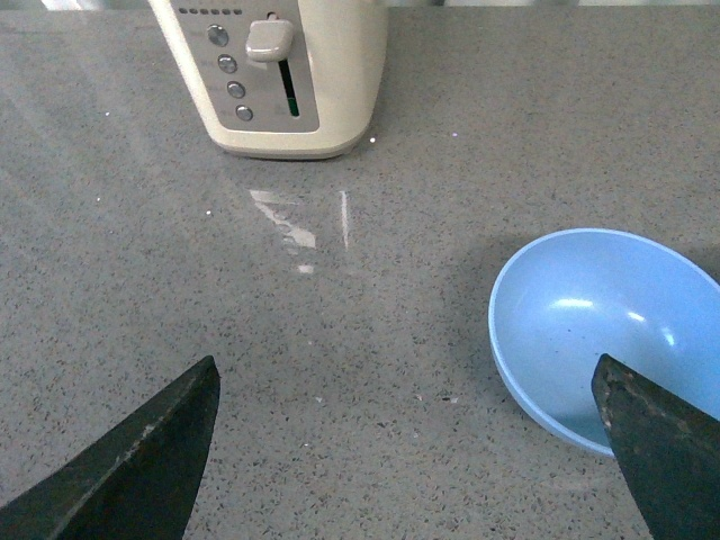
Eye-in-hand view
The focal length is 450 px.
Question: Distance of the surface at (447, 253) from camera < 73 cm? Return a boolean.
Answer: True

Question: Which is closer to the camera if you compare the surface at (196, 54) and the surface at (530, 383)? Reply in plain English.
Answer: The surface at (530, 383) is nearer the lens.

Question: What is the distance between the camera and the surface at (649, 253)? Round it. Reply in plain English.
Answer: Its depth is about 27 cm.

